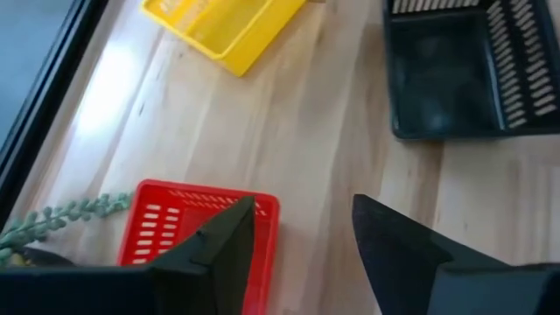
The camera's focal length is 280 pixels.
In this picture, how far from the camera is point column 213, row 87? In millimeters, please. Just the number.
300
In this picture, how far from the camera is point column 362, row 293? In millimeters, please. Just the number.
224
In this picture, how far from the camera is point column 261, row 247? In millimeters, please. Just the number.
247
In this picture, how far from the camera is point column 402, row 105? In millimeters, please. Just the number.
256
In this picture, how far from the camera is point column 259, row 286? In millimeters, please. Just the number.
238
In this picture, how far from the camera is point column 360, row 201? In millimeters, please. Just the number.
101
